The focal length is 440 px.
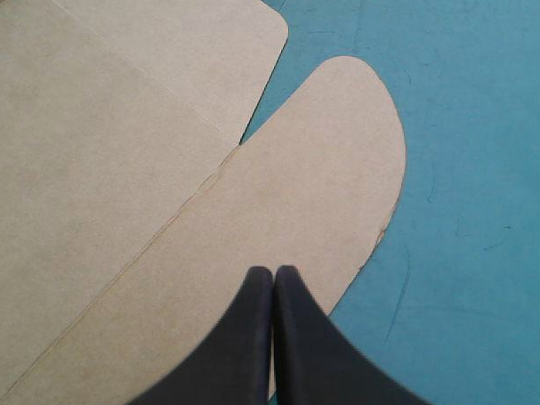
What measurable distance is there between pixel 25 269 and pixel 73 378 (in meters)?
0.06

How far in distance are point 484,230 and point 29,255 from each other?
24.6 cm

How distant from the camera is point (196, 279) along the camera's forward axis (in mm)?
231

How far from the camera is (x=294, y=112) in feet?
0.90

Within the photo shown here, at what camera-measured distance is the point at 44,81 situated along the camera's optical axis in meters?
0.27

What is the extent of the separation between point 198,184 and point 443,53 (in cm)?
18.6

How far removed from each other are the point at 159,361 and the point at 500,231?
7.58 inches

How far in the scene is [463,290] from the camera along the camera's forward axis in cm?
23.5

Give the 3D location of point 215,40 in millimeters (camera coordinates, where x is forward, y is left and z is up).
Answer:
(295, 37, 110)

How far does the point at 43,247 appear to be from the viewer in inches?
9.29

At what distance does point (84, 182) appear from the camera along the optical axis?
0.823 ft

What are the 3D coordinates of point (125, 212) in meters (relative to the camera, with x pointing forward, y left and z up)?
(0.245, 0.080, -0.005)

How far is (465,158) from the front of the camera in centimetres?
26.4

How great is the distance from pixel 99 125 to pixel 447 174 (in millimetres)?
211

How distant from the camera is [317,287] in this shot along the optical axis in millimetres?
234

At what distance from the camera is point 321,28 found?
0.30 meters

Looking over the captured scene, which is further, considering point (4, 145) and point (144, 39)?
point (144, 39)

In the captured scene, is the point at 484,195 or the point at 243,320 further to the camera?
the point at 484,195

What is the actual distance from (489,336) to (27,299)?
0.766ft

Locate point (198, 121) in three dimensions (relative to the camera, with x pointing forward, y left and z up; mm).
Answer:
(269, 44, 50)

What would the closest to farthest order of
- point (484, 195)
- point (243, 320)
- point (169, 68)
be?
1. point (243, 320)
2. point (484, 195)
3. point (169, 68)

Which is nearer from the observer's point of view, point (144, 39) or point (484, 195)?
point (484, 195)

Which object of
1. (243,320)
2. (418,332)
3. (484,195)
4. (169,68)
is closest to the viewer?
(243,320)
